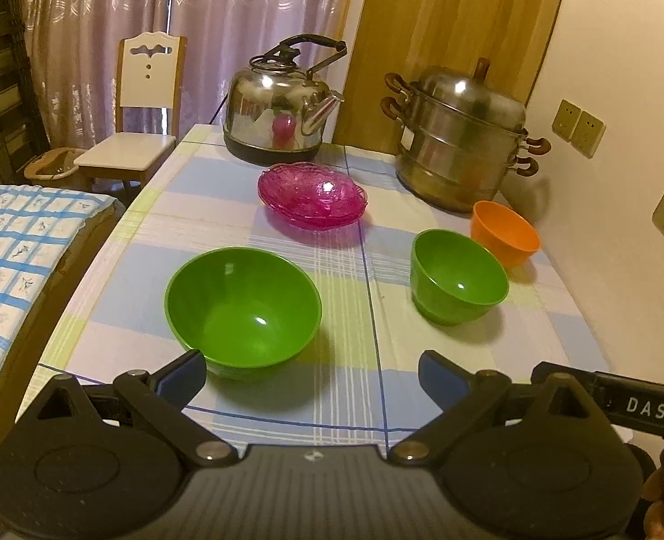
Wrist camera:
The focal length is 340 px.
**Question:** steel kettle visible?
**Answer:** Yes

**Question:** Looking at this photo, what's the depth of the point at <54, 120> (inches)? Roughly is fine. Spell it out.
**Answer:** Fifty-seven inches

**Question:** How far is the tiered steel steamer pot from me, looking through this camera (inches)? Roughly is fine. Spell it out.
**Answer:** Twenty-four inches

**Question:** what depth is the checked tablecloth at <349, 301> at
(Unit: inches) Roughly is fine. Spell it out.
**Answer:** Eighteen inches

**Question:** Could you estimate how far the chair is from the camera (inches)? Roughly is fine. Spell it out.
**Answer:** Fifty-five inches

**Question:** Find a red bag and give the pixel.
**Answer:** No red bag visible

